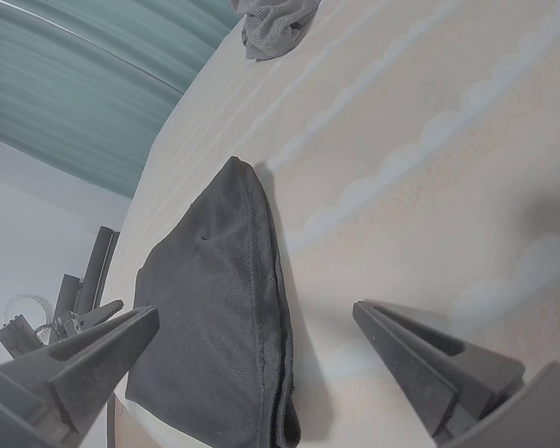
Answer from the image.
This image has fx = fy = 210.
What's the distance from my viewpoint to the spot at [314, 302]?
11.6 centimeters
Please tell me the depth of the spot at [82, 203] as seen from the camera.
177.9 centimeters
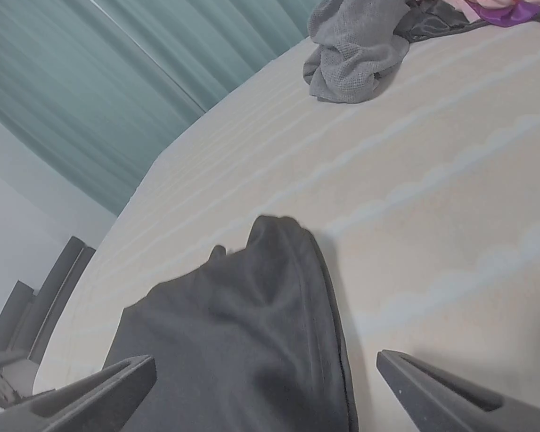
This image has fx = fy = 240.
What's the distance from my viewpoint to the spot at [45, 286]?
157.0 centimeters
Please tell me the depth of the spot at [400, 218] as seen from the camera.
15.2 centimeters
